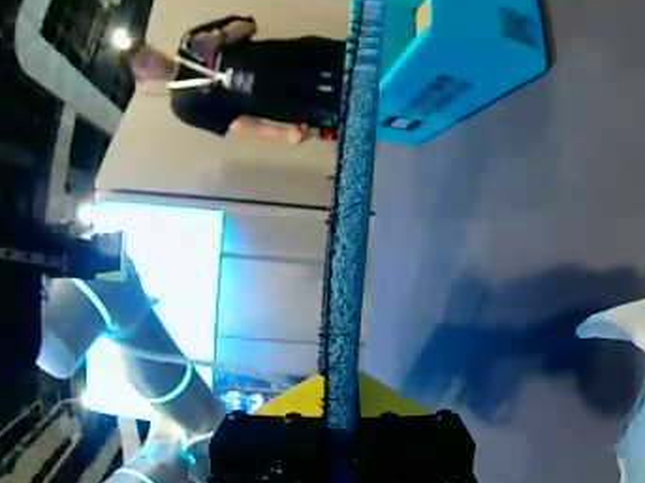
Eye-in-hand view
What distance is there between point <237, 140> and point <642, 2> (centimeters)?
187.6 centimeters
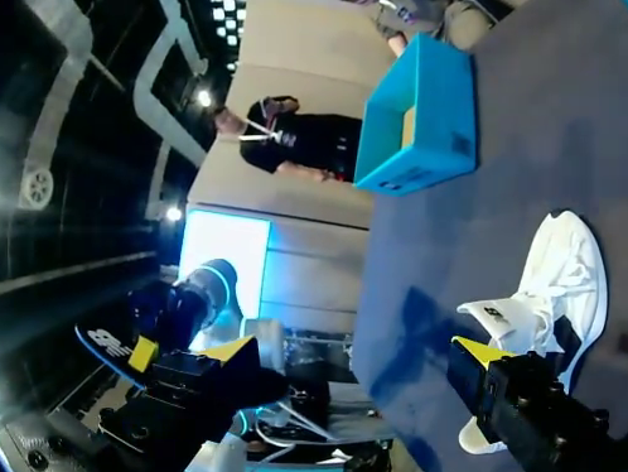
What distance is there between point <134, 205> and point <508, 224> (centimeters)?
494.2 centimeters
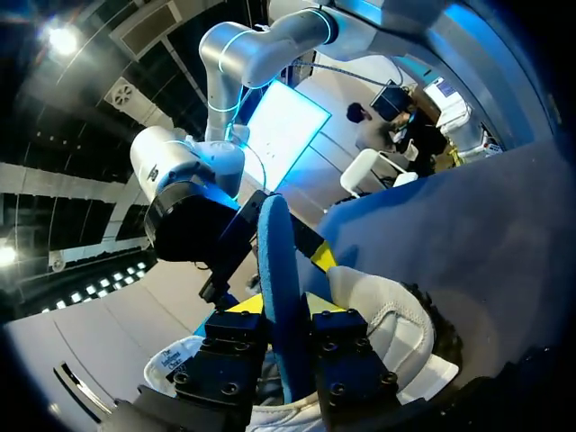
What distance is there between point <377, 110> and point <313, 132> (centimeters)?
116.7 centimeters
